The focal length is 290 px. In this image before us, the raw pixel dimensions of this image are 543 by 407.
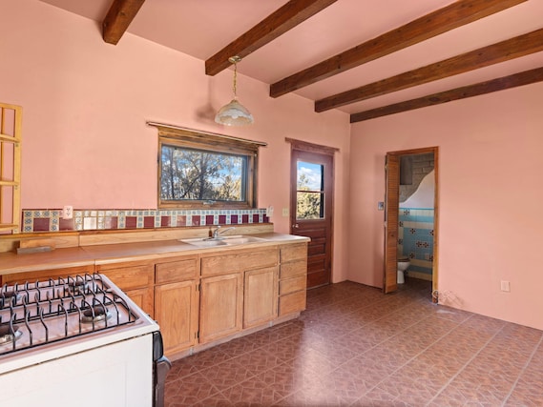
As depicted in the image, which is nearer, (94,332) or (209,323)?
(94,332)

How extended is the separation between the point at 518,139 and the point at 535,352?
84.4 inches

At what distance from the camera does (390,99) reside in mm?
4078

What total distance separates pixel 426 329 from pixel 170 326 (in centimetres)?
251

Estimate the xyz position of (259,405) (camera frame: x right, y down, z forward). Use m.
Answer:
(-0.08, 1.27, 1.84)

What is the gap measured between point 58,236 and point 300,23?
2.46 metres

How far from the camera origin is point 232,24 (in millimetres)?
2433

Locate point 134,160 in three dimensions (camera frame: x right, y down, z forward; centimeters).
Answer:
(-125, -39, 260)

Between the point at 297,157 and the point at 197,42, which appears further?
the point at 297,157

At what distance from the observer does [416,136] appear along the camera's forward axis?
161 inches

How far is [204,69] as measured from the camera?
306cm

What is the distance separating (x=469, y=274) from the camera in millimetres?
3629

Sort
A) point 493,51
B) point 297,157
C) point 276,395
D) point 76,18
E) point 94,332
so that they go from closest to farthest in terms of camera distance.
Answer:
1. point 94,332
2. point 276,395
3. point 76,18
4. point 493,51
5. point 297,157

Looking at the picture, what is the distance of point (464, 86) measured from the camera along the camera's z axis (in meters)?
3.64

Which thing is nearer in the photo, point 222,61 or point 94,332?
point 94,332

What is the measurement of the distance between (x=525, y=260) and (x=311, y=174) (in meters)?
2.59

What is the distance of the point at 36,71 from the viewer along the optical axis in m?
2.13

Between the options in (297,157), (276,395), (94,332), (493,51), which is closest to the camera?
(94,332)

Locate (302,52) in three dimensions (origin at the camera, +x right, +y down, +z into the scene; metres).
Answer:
(0.30, -1.48, 2.90)

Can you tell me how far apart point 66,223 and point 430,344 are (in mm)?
3298

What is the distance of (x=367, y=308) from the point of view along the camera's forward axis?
3.58 m

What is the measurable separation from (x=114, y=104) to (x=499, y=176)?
410cm

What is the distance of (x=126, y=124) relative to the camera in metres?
2.54
